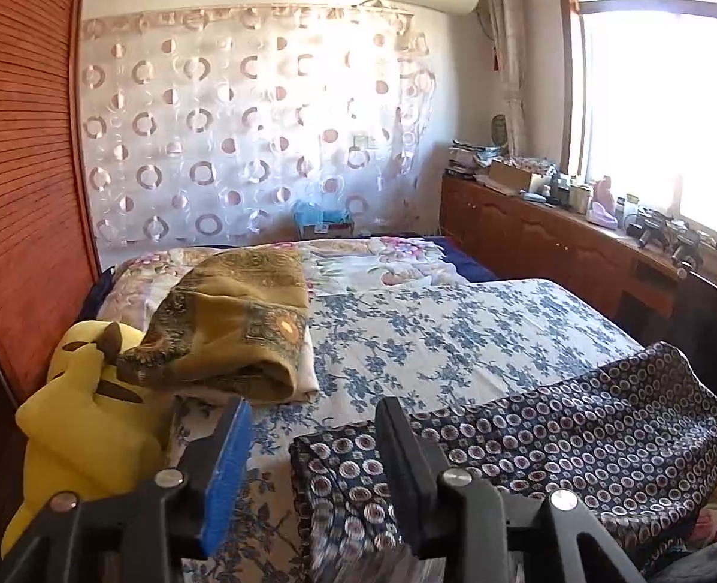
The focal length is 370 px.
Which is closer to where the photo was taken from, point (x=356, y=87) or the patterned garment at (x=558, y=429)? the patterned garment at (x=558, y=429)
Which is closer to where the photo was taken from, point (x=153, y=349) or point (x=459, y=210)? point (x=153, y=349)
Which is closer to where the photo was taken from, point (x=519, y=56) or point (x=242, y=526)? point (x=242, y=526)
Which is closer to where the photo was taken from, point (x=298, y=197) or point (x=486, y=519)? point (x=486, y=519)
